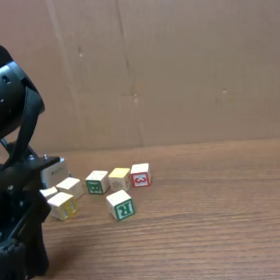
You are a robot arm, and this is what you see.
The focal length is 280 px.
Set the gripper width for the green-lettered cube near <121, 206>: how wide is it? Roughly is fine. 33 mm.
distance from camera to the green-lettered cube near <121, 206>? Roughly is fine. 406 mm.
